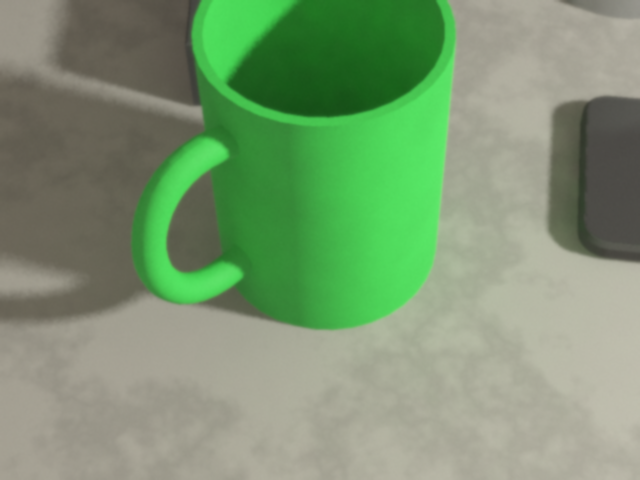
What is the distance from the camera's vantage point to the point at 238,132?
33.5 cm

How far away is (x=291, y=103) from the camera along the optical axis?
0.413 metres

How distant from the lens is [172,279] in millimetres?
359

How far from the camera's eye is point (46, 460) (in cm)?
37.3

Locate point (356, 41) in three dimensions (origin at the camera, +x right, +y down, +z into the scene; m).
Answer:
(0.012, -0.064, 0.391)

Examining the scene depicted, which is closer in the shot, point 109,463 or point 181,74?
point 109,463

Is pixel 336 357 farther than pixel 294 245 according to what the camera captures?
Yes

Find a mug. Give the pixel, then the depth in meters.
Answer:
(311,181), 0.339 meters

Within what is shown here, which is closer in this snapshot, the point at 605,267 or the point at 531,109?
the point at 605,267

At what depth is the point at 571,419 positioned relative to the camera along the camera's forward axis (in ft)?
1.240

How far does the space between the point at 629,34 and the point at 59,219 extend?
0.232 metres

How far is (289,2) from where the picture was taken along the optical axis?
37.8cm

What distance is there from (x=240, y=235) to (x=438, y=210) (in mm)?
66

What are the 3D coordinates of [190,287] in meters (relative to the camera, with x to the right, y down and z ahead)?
(-0.039, 0.014, 0.370)

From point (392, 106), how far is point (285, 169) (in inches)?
1.40

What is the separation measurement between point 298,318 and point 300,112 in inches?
2.87

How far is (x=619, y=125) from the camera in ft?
1.444

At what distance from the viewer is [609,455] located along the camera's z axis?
0.370m
